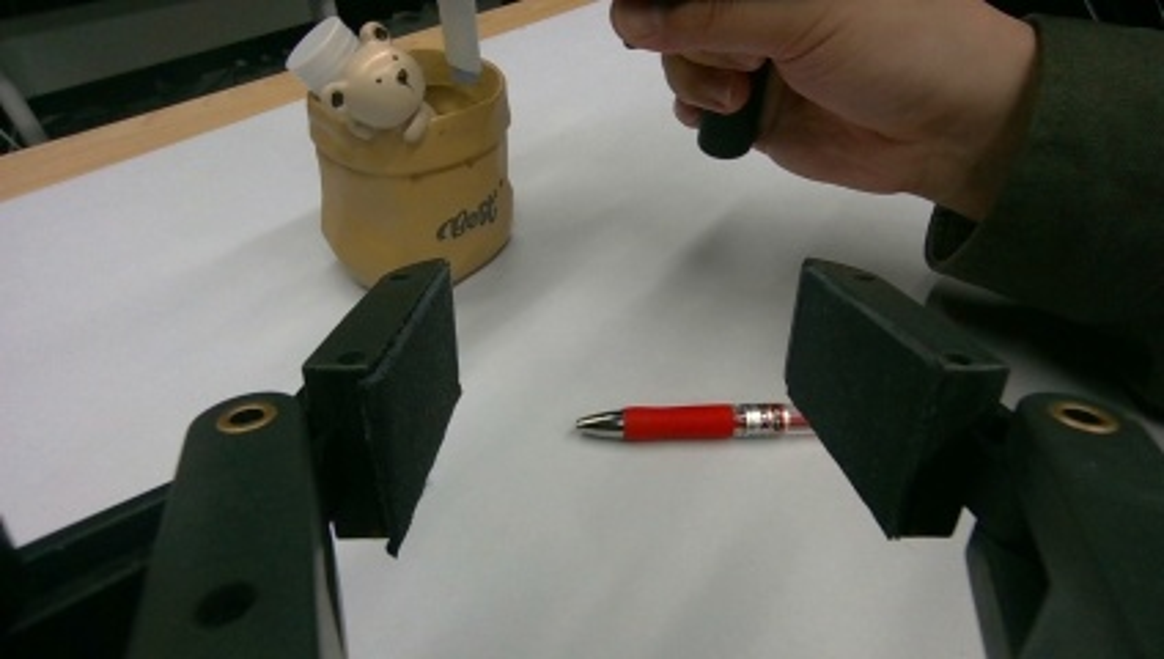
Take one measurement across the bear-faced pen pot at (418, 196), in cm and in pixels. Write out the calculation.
Actual size ≈ 7.2 cm
Opposite edges: (323, 171), (506, 160)
Apparent size = √((506 - 323)² + (171 - 160)²) = 183 px
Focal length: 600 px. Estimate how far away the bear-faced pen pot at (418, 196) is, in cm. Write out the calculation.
Depth = focal length × actual size / apparent size = 600 × 7.2 / 183 = 23.6 cm
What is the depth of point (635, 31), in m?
0.188
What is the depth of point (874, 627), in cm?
16.7
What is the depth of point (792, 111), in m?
0.233
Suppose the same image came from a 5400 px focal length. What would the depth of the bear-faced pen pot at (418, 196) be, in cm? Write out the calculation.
Depth = focal length × actual size / apparent size = 5400 × 7.2 / 183 = 212.5 cm
